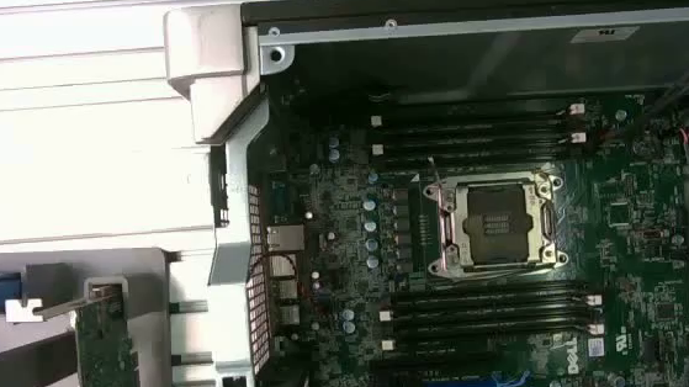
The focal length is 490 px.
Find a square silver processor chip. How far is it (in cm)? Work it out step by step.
Pixel: (496, 216)
Endpoints: (440, 229), (553, 221)
Span in pixels = sqrt((553 - 440)**2 + (229 - 221)**2) = 113 px
True span ~ 8.3 cm
Depth = focal length * true span / span in pixels = 490 * 8.3 / 113 = 36.0 cm
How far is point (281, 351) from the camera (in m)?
0.332
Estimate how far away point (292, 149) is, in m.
0.355
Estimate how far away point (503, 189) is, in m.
0.353
